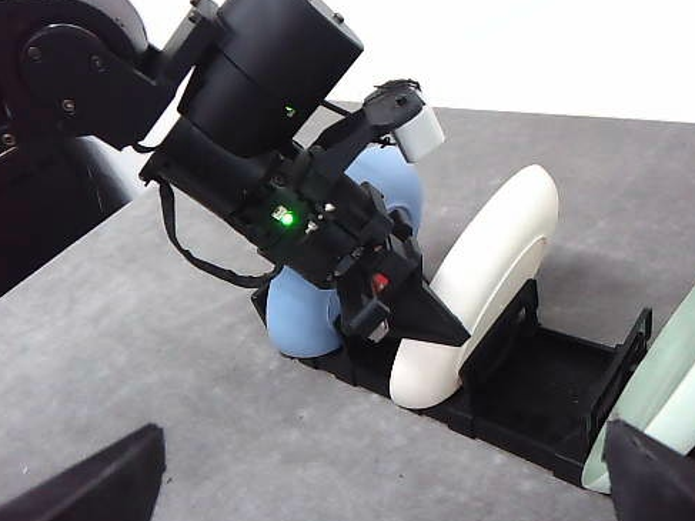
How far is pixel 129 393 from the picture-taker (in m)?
0.664

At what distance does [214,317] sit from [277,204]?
0.390 metres

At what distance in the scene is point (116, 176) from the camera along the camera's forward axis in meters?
1.805

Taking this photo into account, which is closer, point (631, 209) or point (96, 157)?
point (631, 209)

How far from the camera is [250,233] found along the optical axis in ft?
1.224

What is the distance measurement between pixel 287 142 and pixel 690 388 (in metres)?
0.236

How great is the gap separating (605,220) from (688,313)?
0.206m

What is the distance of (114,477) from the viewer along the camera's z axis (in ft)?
0.333

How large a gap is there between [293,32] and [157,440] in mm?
230

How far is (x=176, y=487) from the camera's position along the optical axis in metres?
0.546

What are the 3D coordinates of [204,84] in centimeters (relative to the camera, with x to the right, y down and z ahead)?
(-6.9, -8.5, 32.5)

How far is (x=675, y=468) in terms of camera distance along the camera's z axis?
0.098 meters

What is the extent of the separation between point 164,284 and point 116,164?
1.066m

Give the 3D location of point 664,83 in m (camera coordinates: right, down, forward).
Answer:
(0.358, -0.200, 0.723)

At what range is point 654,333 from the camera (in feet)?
1.691

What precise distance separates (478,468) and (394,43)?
655 millimetres

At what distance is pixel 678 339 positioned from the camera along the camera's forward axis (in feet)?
1.492

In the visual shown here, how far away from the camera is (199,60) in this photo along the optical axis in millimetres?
322

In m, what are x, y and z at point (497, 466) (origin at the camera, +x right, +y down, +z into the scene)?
(0.111, 0.152, 0.467)

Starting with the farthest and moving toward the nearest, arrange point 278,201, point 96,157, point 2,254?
point 96,157 → point 2,254 → point 278,201

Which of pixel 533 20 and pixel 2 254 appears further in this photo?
pixel 2 254

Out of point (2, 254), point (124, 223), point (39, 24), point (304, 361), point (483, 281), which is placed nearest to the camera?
point (39, 24)

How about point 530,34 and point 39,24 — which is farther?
point 530,34
